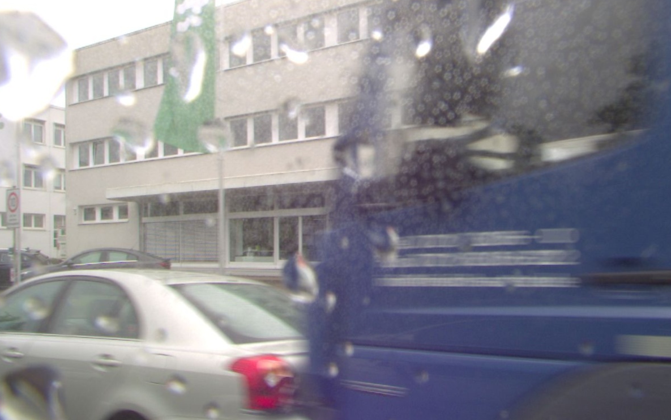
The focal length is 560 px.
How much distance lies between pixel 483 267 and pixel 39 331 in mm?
3351

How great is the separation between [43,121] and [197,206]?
2103cm

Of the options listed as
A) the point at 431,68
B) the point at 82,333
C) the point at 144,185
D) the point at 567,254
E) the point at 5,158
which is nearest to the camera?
the point at 567,254

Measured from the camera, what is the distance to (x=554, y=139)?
3.63 metres

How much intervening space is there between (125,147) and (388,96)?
31274mm

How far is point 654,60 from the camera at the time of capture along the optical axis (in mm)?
1499

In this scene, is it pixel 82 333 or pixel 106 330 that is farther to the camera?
pixel 82 333

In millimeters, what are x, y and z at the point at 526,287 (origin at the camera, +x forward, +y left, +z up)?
(1646, -575, -223)

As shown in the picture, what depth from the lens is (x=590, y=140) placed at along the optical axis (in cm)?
356

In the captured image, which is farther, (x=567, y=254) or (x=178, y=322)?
(x=178, y=322)

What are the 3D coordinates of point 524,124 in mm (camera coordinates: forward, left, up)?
(3517, -1192, 514)

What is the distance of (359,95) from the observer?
6.94 feet

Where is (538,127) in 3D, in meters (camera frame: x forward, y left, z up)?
(3.67, -1.34, 0.52)

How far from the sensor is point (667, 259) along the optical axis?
1394 mm

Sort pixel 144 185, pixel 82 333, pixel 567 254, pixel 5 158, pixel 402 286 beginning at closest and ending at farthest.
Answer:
pixel 567 254, pixel 402 286, pixel 82 333, pixel 5 158, pixel 144 185

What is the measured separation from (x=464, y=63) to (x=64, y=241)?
4190cm

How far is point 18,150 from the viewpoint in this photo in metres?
14.1

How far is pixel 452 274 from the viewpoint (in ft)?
5.71

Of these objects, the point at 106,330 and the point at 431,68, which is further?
the point at 106,330

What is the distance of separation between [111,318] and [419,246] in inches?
101

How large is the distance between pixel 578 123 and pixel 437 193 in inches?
90.1

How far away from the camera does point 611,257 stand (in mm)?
1457

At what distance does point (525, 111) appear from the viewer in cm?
358
